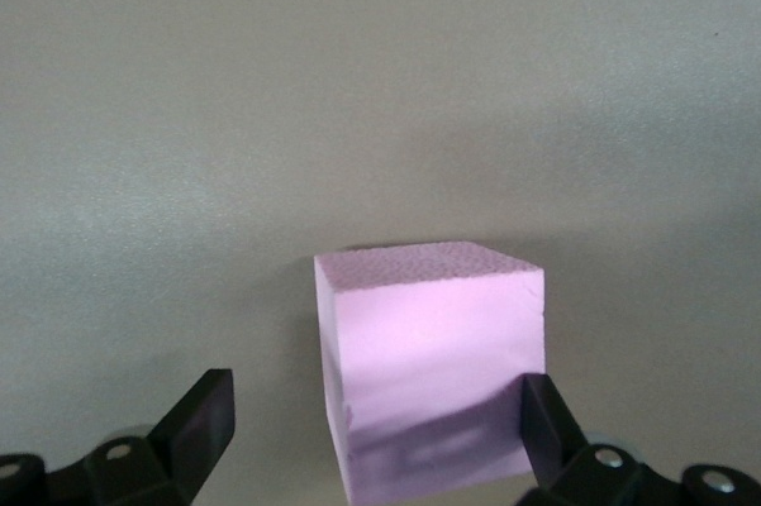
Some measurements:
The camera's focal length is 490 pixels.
the pink block located at column 431, row 366 left/right from fingers: Right by 0.6 inches
